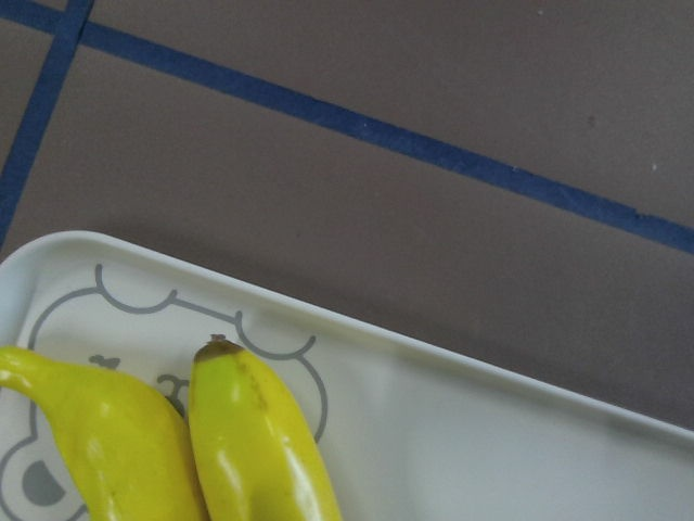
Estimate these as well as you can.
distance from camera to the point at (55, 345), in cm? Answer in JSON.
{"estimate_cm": 18.6}

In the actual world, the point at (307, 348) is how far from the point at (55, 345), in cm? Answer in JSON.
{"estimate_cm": 9.3}

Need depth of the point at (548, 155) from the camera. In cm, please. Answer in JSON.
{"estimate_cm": 19.9}

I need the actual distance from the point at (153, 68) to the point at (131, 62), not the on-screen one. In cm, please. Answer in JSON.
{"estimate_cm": 0.9}

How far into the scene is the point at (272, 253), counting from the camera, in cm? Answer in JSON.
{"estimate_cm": 19.3}

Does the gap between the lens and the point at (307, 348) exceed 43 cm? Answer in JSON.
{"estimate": false}

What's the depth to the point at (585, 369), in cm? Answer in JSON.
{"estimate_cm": 19.6}

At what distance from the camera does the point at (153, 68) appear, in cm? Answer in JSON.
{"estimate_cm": 19.5}

